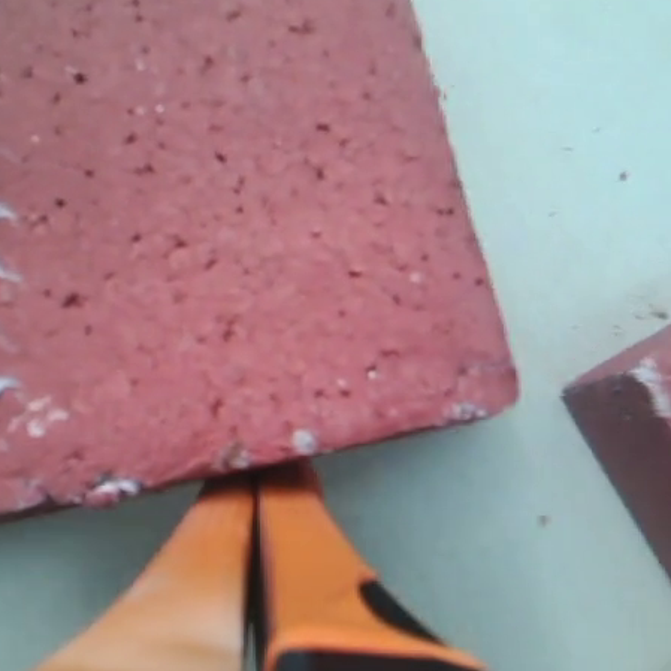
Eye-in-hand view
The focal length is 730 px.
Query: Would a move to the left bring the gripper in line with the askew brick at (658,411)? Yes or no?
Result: no
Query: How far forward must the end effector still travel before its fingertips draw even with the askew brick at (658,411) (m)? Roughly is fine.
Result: 0.09
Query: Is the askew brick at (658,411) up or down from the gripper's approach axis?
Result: down
